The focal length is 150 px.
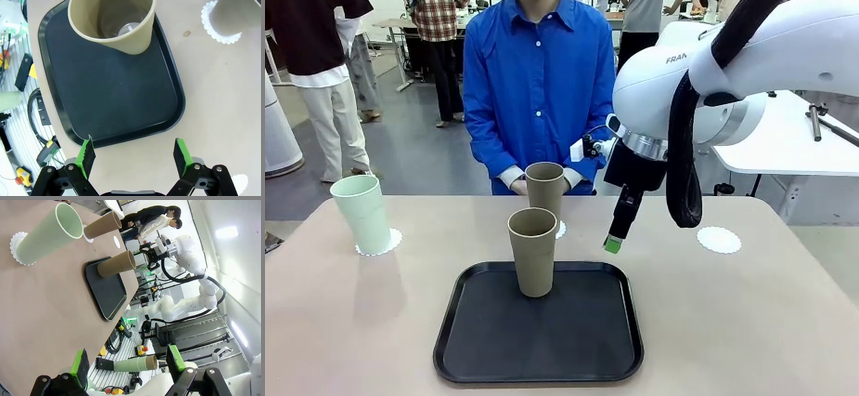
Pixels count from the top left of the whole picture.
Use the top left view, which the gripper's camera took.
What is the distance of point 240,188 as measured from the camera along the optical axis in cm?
27.9

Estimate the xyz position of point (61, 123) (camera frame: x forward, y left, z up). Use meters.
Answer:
(0.319, 0.164, -0.049)

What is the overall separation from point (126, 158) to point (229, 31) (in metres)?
0.332

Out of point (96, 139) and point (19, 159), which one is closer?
point (96, 139)

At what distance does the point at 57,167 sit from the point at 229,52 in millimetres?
660

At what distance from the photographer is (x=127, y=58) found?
26.7 centimetres

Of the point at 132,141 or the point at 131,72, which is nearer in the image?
the point at 131,72

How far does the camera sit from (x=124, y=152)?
0.307 meters

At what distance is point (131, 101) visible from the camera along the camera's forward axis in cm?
27.9

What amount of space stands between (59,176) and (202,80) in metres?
0.268

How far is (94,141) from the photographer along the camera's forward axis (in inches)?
12.08

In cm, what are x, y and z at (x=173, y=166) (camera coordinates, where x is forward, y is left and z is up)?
(29.6, -9.2, -14.1)

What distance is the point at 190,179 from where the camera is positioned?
77mm

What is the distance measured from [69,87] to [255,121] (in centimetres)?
42.0

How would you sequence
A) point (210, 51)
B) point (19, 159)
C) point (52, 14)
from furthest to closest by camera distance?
point (19, 159) > point (52, 14) > point (210, 51)

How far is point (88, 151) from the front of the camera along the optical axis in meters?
0.121

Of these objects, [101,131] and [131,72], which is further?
[101,131]

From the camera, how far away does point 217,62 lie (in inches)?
9.60

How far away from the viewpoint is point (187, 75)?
0.259 meters

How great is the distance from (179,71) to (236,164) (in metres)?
0.267

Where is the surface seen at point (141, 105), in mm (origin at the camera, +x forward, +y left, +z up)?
(278, -19, -5)

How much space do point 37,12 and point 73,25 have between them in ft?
1.004

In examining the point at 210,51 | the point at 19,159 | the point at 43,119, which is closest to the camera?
the point at 210,51
